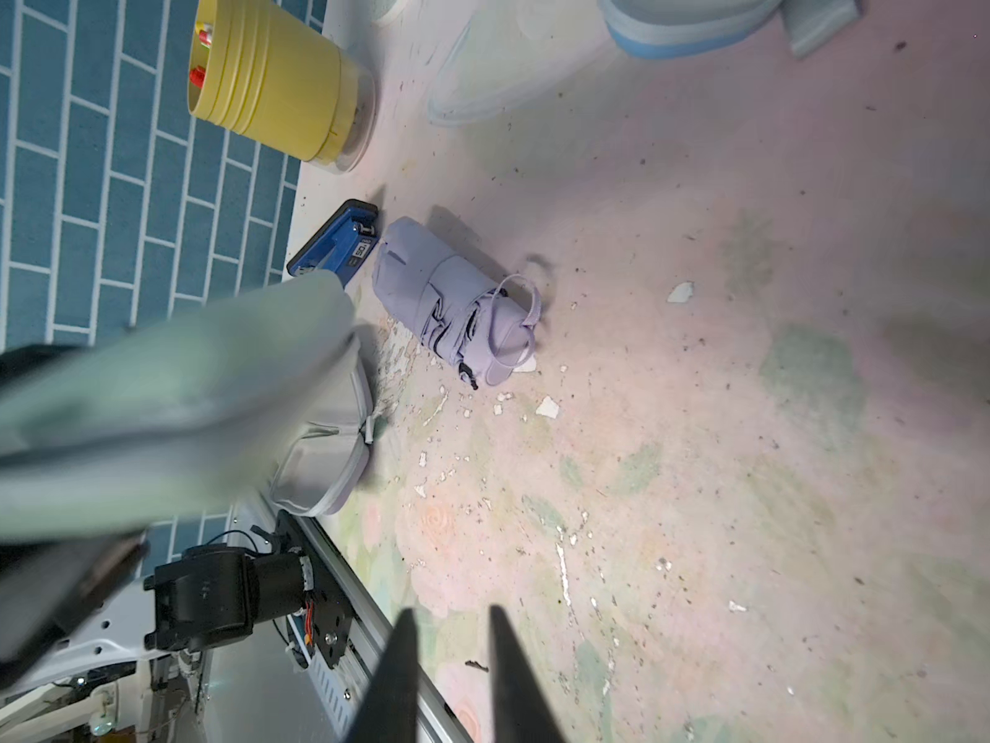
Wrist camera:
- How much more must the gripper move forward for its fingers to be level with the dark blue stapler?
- roughly 39.0 centimeters
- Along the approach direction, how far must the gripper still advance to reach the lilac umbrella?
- roughly 21.6 centimeters
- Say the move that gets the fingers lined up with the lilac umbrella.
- right by 0.6 centimeters / up by 0.7 centimeters
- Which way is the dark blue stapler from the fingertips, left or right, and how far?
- left by 11.6 centimeters
